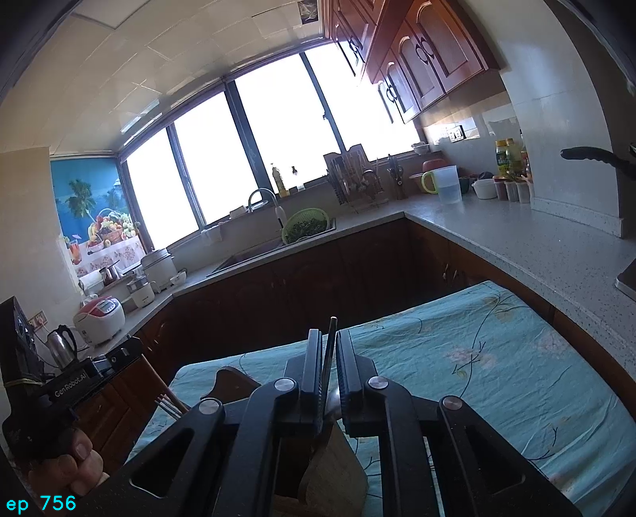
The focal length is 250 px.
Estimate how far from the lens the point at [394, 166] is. 1.63 m
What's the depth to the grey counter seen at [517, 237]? 0.42 m
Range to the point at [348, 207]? 1.68 m
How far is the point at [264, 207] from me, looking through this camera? 1.77 m
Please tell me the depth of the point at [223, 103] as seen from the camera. 1.60 m
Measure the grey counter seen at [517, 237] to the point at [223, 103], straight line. 2.22 m
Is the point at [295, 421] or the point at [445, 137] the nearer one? The point at [295, 421]
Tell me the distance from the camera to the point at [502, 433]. 0.16 m
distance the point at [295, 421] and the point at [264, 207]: 1.84 m
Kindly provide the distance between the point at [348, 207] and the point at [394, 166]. 0.47 m
